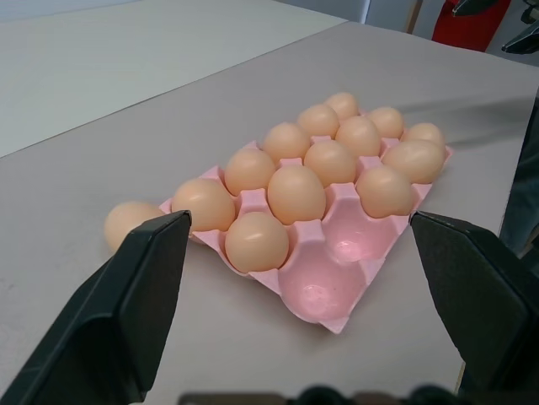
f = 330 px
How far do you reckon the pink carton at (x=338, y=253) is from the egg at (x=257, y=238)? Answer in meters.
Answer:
roughly 0.069 m
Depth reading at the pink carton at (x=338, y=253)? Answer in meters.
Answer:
roughly 0.225 m
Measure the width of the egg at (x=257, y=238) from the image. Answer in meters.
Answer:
roughly 0.036 m
